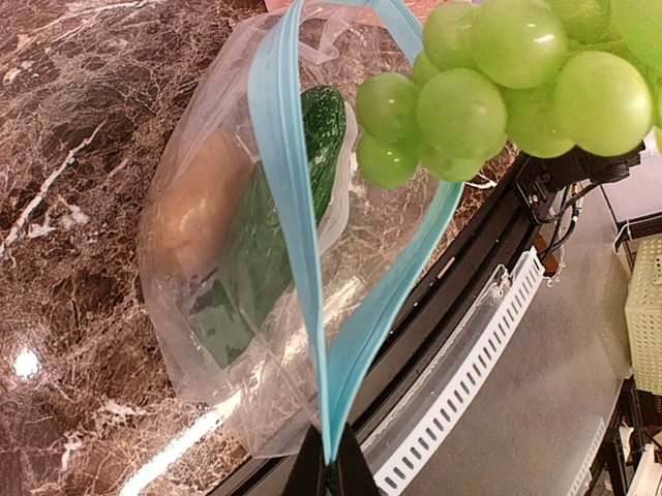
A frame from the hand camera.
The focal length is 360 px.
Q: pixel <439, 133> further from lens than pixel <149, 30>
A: No.
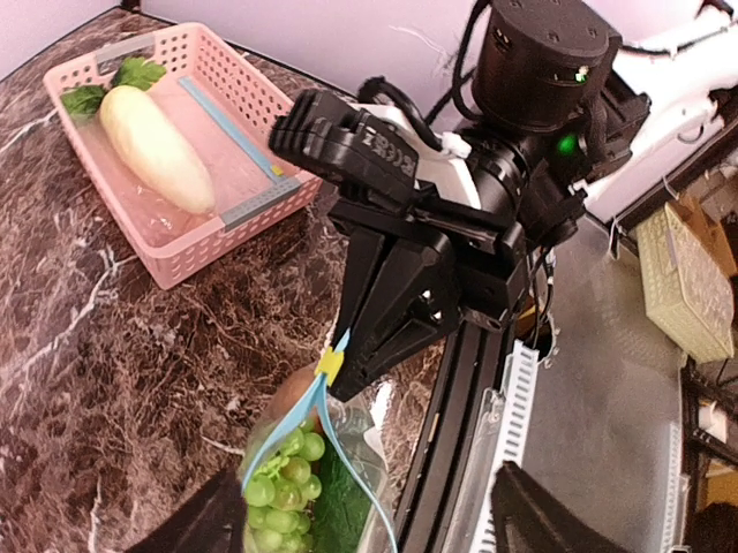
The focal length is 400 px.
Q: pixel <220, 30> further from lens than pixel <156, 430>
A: Yes.
